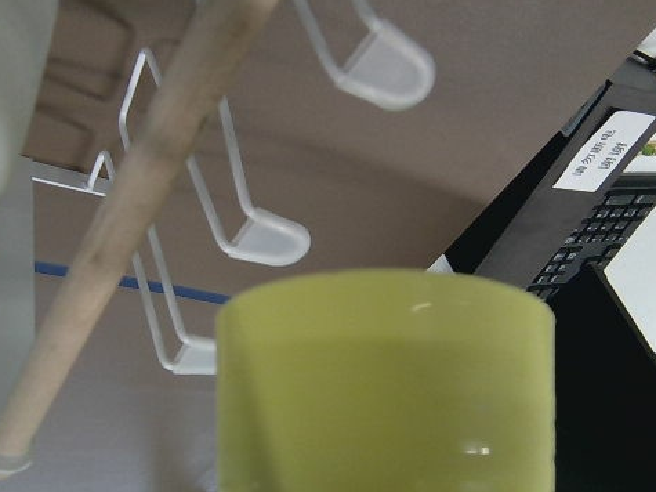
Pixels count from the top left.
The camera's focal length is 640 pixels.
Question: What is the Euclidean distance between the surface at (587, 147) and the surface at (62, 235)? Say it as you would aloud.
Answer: sixteen inches

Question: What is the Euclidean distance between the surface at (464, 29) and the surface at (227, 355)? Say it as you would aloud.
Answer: twelve inches

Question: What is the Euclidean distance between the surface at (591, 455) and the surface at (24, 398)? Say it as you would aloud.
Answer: seventeen inches

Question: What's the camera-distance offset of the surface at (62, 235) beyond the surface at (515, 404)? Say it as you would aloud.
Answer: eleven inches

